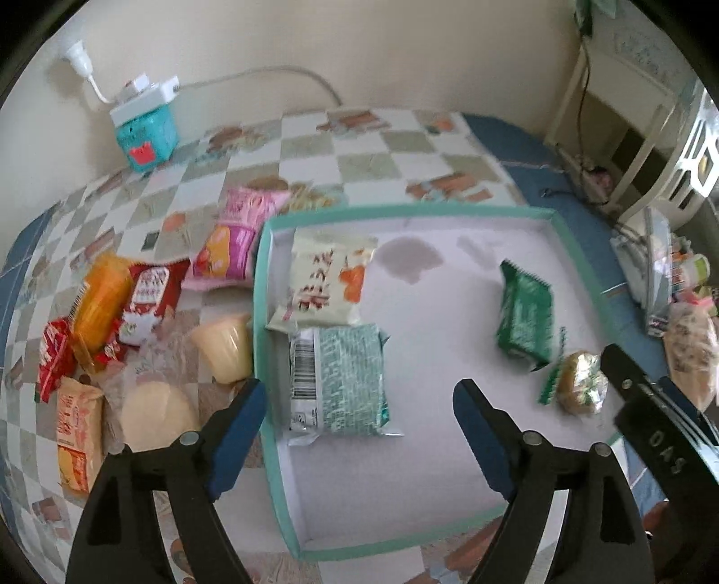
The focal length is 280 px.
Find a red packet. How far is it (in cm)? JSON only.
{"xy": [153, 297], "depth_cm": 17.3}
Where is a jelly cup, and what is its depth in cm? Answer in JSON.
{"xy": [227, 346], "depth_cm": 15.5}
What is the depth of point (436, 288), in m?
0.212
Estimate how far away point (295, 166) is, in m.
0.282
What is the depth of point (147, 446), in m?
0.107
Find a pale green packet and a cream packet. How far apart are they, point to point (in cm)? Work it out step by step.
Pale green packet: pixel (342, 382), depth ~ 14.7 cm
Cream packet: pixel (328, 279), depth ~ 18.9 cm
Gap across the image ~ 6.2 cm
Depth gap = 18.9 - 14.7 = 4.2 cm
Straight-line distance = sqrt(gap across the image**2 + depth gap**2) = sqrt(6.2**2 + 4.2**2) = 7.5 cm
